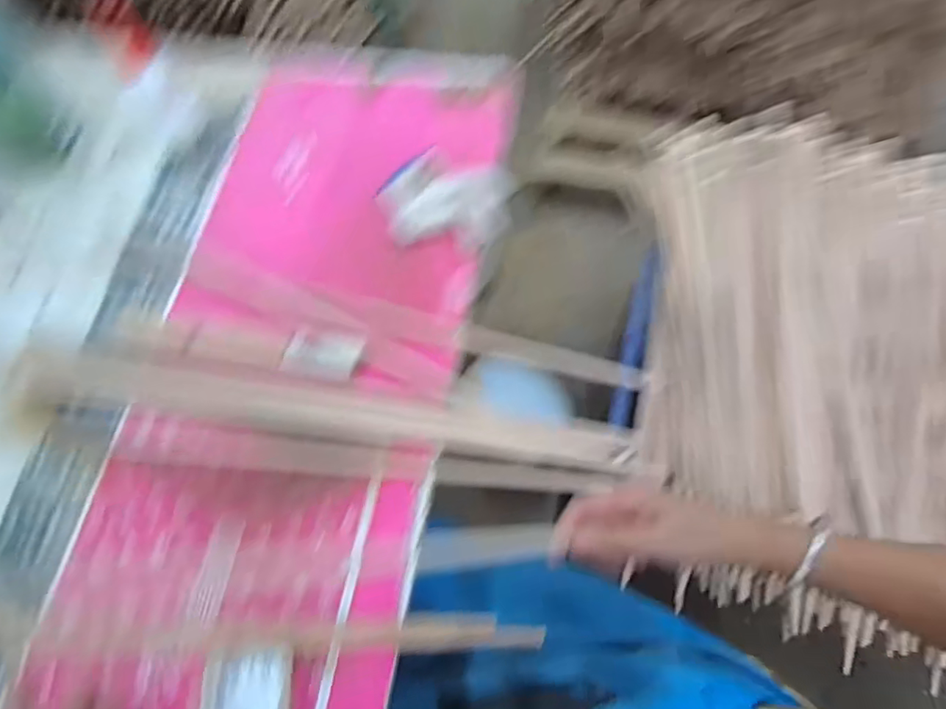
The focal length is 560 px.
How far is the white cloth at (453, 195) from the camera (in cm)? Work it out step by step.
Edges: (376, 198), (510, 198)
Physical size ~ 16.1 cm
Apparent size = 510 - 376 = 134 px
Depth = focal length * physical size / apparent size = 560 * 16.1 / 134 = 67.3 cm
